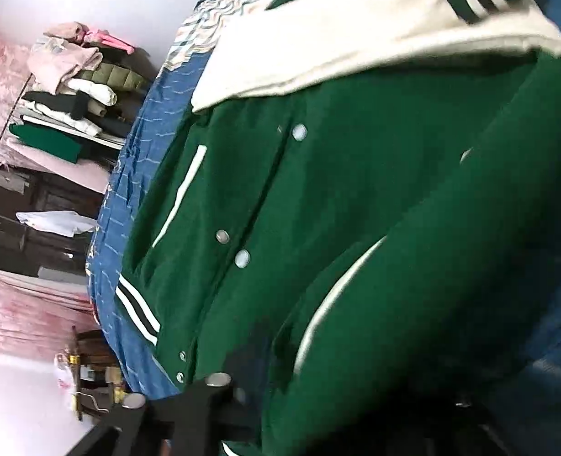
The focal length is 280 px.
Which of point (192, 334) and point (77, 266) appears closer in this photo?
point (192, 334)

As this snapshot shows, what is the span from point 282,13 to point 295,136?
0.888 feet

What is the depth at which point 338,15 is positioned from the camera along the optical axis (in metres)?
0.254

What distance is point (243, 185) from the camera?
0.907ft

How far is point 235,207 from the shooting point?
10.65 inches

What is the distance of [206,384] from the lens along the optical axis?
0.236ft

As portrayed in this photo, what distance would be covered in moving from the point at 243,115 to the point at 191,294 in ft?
0.705

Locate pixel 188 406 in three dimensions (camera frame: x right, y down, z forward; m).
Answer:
(-0.026, 0.048, 0.062)

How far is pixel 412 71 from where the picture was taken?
0.604ft

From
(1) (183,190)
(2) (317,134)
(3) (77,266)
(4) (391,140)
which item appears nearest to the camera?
(4) (391,140)

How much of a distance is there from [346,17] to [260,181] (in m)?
0.214

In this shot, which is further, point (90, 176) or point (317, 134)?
point (90, 176)

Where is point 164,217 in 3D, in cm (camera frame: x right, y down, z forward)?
(-17.6, -1.8, 40.2)

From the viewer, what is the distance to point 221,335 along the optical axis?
0.223 m

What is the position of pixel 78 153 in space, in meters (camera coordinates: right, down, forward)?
(-1.241, -0.480, 1.354)

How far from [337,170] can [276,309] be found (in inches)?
4.45

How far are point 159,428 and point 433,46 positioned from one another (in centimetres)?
27.3

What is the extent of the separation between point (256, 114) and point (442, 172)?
222mm

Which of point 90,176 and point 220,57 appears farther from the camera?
point 90,176

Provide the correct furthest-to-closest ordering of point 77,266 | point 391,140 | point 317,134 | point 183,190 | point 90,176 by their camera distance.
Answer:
point 77,266 → point 90,176 → point 183,190 → point 317,134 → point 391,140

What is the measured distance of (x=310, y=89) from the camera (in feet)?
0.851

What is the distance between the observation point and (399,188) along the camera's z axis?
0.171 meters

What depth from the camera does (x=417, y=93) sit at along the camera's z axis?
0.177 m
